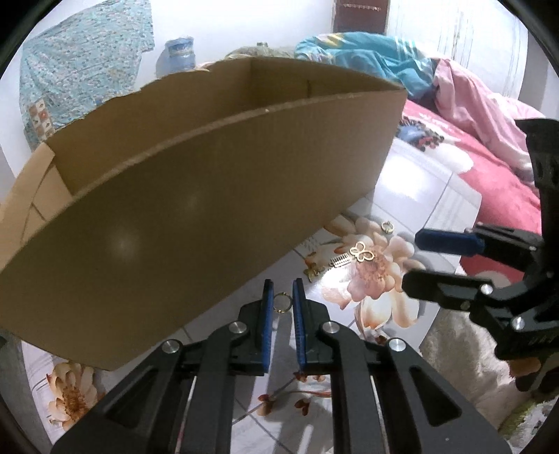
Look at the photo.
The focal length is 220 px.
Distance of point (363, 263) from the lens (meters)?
0.156
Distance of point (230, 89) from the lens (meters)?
0.235
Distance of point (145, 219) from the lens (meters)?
0.057
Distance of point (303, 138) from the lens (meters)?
0.083
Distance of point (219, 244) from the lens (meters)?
0.094
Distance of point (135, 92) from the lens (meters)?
0.156
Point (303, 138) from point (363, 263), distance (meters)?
0.111
